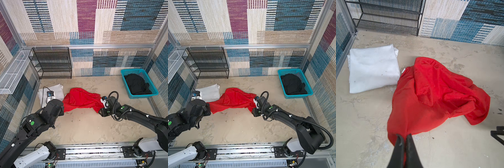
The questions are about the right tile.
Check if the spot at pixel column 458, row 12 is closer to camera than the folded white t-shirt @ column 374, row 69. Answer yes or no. No.
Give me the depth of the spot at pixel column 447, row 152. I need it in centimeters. 36 centimeters.
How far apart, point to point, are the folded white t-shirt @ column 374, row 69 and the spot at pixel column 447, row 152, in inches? 17 inches.
